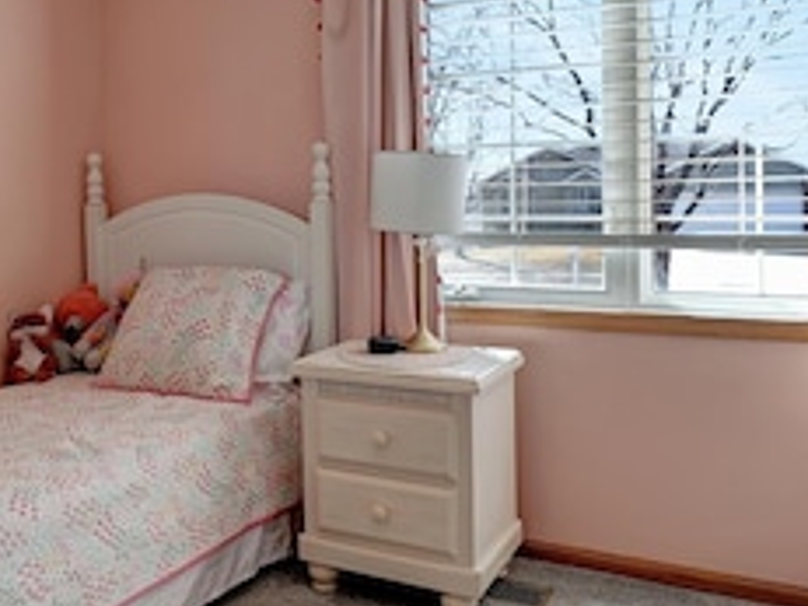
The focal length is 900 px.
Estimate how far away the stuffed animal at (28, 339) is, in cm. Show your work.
Edges: (32, 309), (32, 383)
Real size ≈ 26.2 cm
Apparent size = 383 - 309 = 74 px
Depth = focal length * real size / apparent size = 900 * 26.2 / 74 = 318.6 cm
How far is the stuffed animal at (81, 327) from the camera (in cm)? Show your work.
Edges: (87, 283), (87, 371)
Real size ≈ 31.7 cm
Apparent size = 371 - 283 = 88 px
Depth = focal length * real size / apparent size = 900 * 31.7 / 88 = 324.2 cm
